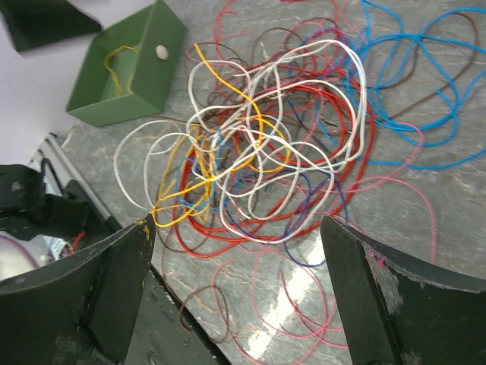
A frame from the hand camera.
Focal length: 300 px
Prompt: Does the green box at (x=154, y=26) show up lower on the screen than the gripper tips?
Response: no

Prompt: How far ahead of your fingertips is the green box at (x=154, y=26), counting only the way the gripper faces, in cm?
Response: 41.2 cm

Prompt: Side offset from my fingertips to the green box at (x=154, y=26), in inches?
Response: left: 5.2 in

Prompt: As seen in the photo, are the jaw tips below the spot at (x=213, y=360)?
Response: no

